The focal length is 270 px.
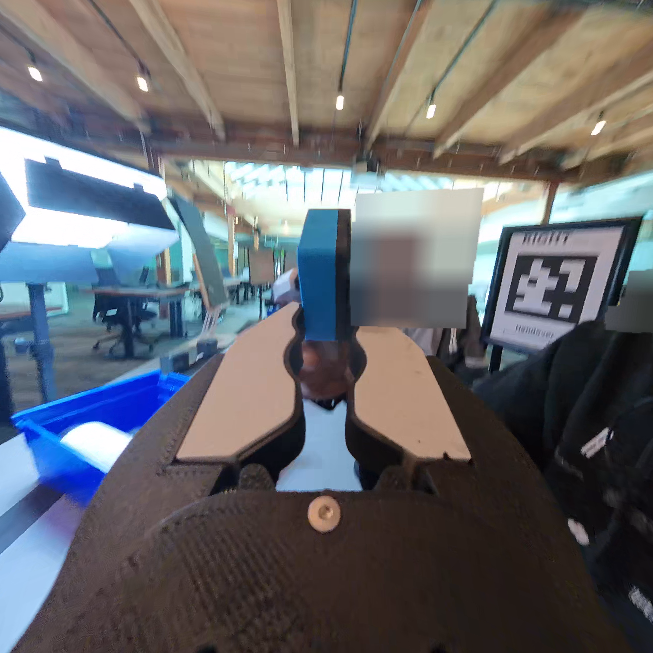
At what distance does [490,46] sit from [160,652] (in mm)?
4536

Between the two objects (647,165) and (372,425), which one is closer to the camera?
(372,425)

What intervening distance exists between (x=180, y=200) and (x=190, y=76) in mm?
3488

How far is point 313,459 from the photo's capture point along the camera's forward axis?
0.475 metres

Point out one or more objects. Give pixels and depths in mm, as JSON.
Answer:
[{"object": "blue-and-black block", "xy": [318, 272], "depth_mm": 110}]

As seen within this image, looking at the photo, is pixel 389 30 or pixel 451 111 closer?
pixel 389 30

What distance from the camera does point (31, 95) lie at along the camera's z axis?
3.856m

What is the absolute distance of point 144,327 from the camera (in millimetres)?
4490

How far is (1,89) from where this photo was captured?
394.1cm

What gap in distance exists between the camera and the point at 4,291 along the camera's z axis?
413.6 centimetres

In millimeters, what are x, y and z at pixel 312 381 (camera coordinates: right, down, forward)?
(-12, 47, 235)

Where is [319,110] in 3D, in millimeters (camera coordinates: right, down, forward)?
(-111, -3273, 4149)

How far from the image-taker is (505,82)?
3.152 metres

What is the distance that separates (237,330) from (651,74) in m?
5.416

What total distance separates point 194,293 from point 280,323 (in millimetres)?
4410

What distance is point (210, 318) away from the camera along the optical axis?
114.5cm

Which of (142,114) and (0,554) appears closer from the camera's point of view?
(0,554)

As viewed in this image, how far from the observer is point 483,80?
3403 mm
